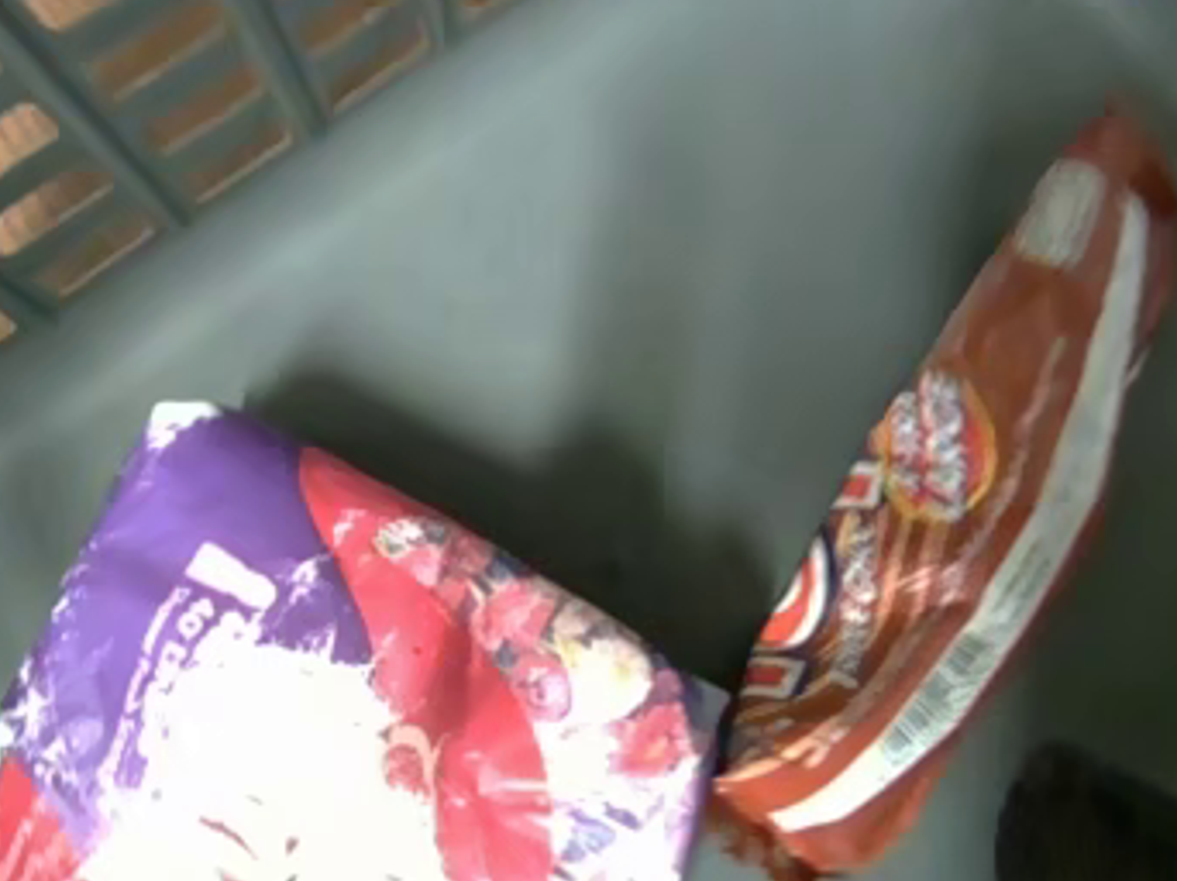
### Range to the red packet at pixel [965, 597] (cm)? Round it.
~22cm

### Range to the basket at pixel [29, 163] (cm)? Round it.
~20cm

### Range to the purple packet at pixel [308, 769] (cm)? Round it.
~18cm

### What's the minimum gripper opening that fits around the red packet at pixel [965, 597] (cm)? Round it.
~5cm

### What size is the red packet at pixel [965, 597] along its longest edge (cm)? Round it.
~16cm

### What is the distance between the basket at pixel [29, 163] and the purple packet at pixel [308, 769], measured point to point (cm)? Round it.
~12cm

